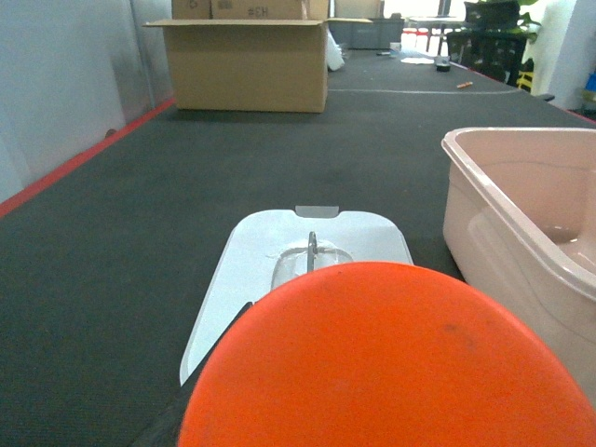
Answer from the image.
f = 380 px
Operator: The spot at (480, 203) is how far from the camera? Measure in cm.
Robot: 35 cm or so.
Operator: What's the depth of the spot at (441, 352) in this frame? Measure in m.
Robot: 0.07 m or so.
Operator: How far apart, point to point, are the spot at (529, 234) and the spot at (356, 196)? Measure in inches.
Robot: Around 16 in.
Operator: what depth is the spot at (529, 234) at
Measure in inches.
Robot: Approximately 10 in.
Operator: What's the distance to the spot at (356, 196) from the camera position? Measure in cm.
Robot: The camera is 65 cm from the spot at (356, 196).
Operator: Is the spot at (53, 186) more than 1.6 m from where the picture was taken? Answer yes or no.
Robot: no
